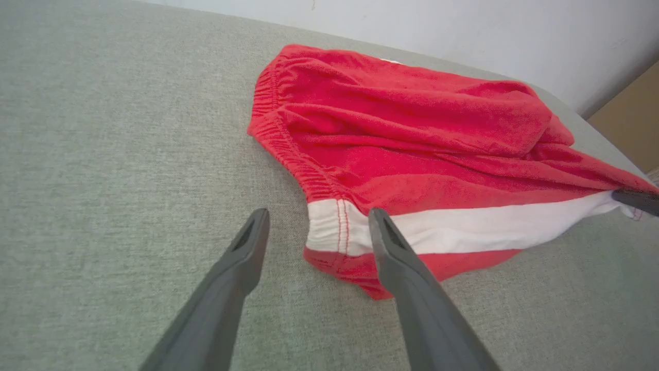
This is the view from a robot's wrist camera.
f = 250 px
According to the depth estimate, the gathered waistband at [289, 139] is 155 millimetres from the camera.
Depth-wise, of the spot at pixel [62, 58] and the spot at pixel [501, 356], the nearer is the spot at pixel [501, 356].
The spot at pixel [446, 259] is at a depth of 150 millimetres.
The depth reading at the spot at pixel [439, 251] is 148 millimetres.
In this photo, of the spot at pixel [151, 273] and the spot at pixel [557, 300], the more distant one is the spot at pixel [557, 300].
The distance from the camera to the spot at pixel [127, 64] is 190 millimetres.
